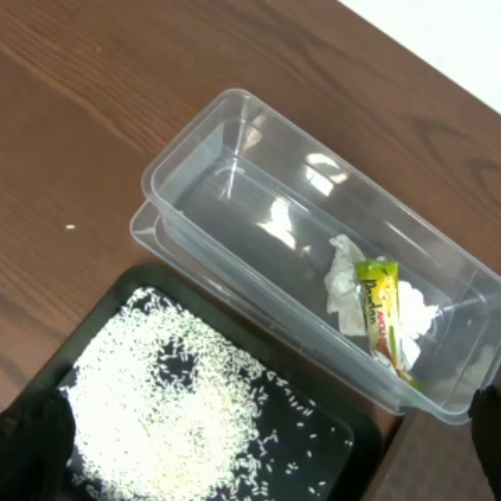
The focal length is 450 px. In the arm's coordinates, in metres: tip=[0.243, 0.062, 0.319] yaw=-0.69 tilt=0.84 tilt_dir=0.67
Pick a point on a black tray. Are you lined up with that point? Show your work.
Black tray: pixel (338, 422)
Going straight down, the gripper lands at: (180, 417)
Error right in the picture ≈ 0.145 m
Error up in the picture ≈ -0.003 m
Picture right, in the arm's axes = (cos(yaw), sin(yaw)) = (cos(-0.69), sin(-0.69)) = (0.771, -0.637)
Picture up, in the arm's axes = (-sin(yaw), cos(yaw)) = (0.637, 0.771)
Move = error right × picture right + error up × picture up = 0.145 × (0.771, -0.637) + (-0.003) × (0.637, 0.771) = (0.110, -0.095) m
New position = tip + move = (0.243, 0.062) + (0.110, -0.095) = (0.353, -0.033) m
Length of the move = √(0.110² + (-0.095)²) = 0.145 m
Lined up (within 0.02 m)? 0.145 ≥ 0.02, so no
